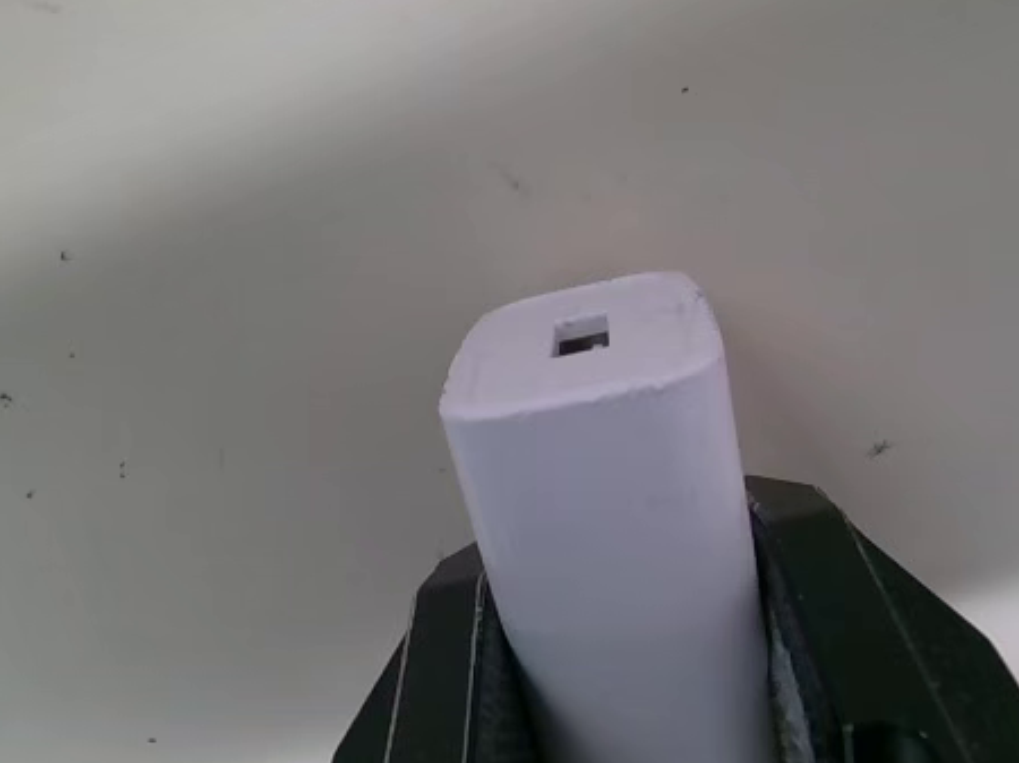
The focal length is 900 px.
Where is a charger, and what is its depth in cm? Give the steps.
Location: (623, 601)
Endpoints: (492, 594), (754, 555)
Apparent size = sqrt((754 - 492)^2 + (594 - 555)^2) = 265 px
Actual size ≈ 2.1 cm
Depth = focal length * actual size / apparent size = 900 * 2.1 / 265 = 7.1 cm
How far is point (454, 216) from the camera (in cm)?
9.1
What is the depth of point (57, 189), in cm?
9.4
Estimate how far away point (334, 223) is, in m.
0.092
